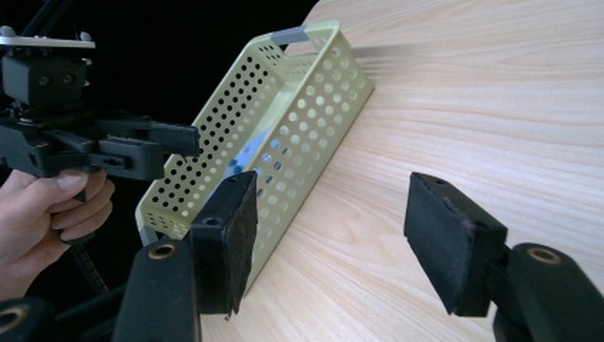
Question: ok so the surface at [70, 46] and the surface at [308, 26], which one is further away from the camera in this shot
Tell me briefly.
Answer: The surface at [308, 26] is further.

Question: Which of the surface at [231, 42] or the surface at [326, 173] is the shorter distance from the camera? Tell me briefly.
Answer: That's the surface at [326, 173].

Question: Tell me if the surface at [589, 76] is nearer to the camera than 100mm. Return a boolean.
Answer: false

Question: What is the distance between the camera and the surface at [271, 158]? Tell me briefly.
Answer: 284mm from the camera.

